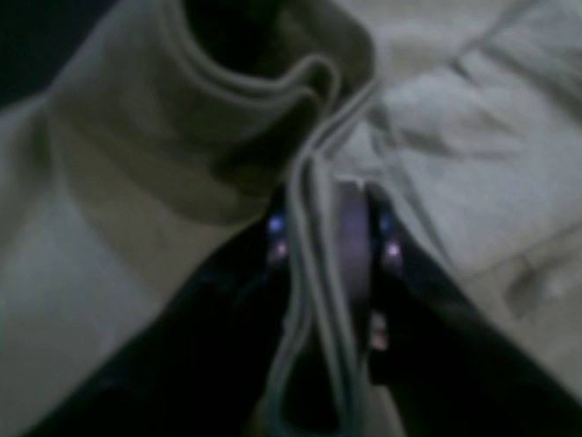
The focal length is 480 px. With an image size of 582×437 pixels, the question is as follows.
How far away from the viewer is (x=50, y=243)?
132mm

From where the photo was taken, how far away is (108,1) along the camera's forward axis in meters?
0.142

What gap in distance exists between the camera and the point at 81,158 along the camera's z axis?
13.3 centimetres

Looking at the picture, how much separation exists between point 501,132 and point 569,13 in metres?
0.047

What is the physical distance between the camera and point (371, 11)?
0.144m

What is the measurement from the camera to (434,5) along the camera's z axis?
146 mm

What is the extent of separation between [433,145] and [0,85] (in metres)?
0.125

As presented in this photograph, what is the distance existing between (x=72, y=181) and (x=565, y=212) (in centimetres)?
13.9

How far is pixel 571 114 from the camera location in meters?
0.144

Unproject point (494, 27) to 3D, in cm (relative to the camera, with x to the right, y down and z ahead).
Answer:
(6.5, -6.1, 15.0)

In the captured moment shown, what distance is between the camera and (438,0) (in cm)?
14.7

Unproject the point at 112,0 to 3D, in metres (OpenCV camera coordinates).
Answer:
(-0.050, -0.062, 0.142)

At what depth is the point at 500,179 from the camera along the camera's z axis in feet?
0.456

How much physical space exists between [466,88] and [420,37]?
2.1 centimetres
